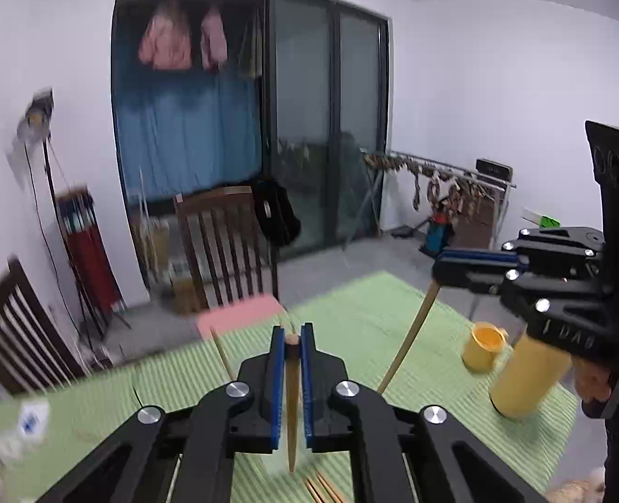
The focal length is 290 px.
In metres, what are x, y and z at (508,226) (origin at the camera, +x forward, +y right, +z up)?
(2.149, 1.829, 0.246)

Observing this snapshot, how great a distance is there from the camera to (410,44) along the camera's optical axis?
219.7 cm

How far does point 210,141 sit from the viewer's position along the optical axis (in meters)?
2.83

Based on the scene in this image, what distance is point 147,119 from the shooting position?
2339mm

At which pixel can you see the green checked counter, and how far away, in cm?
(363,317), 75.6 cm

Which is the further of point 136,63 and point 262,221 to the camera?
point 136,63

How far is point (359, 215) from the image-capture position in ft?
9.26

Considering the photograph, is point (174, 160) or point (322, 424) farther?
point (174, 160)

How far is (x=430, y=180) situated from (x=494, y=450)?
6.147 ft

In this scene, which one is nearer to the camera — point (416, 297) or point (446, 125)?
point (416, 297)

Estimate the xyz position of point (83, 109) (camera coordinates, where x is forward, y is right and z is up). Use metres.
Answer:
(1.079, -1.248, 0.829)

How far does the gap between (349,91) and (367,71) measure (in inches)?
12.11

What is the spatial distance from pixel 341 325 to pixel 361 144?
2235mm

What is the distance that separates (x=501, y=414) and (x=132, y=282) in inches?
82.80

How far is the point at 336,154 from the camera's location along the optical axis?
2428mm

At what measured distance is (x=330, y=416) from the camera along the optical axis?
0.251 feet

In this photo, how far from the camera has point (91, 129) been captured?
3.842 ft

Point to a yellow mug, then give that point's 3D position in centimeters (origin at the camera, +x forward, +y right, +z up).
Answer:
[485, 346], at (58.5, 44.4, -22.9)

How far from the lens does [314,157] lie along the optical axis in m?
2.37

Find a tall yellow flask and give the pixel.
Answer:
[529,380]

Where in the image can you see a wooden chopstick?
(291, 408)
